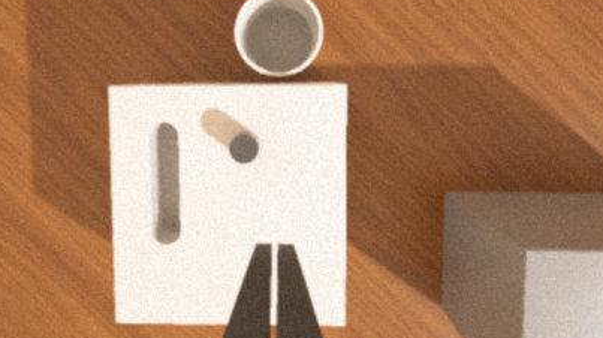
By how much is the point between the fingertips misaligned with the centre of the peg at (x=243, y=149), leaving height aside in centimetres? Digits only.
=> 2.1
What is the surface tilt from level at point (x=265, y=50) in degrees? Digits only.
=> 0
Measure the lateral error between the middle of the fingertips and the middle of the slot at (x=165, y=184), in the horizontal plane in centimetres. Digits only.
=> 3.9
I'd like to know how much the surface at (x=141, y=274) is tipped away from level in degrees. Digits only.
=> 0
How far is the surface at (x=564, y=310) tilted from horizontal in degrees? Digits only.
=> 0
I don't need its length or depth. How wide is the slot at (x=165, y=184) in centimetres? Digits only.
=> 1.0
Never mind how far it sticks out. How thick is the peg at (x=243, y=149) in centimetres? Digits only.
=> 1.0
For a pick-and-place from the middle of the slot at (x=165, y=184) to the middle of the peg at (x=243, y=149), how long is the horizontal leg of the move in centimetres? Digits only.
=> 3.1
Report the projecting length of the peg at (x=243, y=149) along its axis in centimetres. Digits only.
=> 1.1
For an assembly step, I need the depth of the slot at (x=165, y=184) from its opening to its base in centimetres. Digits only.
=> 1.5
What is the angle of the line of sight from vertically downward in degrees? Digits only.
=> 10
